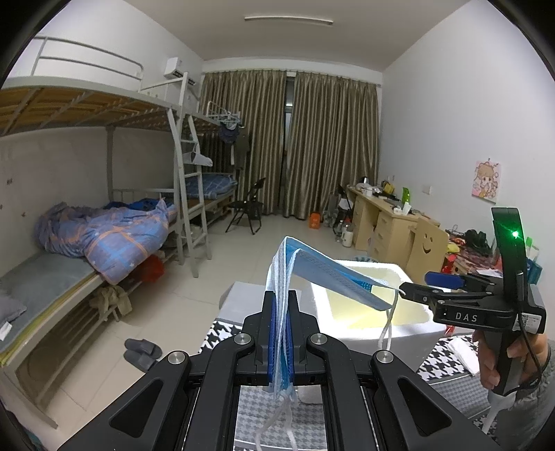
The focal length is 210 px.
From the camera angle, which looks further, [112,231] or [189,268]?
[189,268]

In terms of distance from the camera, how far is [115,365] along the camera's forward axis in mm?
805

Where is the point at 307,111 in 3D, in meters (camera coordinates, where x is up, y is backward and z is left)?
(2.246, -3.173, -0.476)

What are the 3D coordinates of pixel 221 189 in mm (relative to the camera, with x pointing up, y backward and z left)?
(798, -3116, 892)

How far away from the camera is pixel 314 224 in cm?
341.2

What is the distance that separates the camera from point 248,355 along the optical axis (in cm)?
7.4

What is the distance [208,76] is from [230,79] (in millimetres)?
489

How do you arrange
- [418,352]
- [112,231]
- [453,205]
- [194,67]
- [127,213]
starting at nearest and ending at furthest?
1. [418,352]
2. [112,231]
3. [127,213]
4. [453,205]
5. [194,67]

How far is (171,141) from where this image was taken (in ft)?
9.316

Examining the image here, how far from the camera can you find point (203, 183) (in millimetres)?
3122

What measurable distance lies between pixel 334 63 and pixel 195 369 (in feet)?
14.437

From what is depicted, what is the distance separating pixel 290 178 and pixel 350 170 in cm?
109.2

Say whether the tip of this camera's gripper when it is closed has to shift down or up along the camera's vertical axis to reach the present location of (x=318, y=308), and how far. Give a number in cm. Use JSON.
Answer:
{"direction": "down", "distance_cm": 4.2}

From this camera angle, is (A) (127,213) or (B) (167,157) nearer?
(A) (127,213)

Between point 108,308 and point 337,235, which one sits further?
point 337,235

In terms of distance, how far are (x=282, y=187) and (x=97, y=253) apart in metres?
3.392

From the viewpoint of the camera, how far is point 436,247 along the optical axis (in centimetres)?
98.5

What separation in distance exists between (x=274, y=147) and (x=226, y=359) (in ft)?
12.462

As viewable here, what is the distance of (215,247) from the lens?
8.060ft

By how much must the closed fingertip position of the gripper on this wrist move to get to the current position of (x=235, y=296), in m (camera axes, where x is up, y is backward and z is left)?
(-0.096, -0.360, 0.104)

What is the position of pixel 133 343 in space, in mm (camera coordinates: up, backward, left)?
(-619, -959, 881)

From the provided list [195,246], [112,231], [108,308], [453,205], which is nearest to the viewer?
[112,231]

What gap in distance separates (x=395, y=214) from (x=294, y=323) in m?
1.891

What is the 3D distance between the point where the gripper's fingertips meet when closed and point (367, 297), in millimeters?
68

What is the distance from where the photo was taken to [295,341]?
7.8 centimetres

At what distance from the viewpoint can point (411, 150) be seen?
7.206 feet

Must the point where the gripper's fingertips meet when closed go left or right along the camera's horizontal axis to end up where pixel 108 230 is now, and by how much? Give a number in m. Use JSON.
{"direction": "left", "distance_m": 0.983}
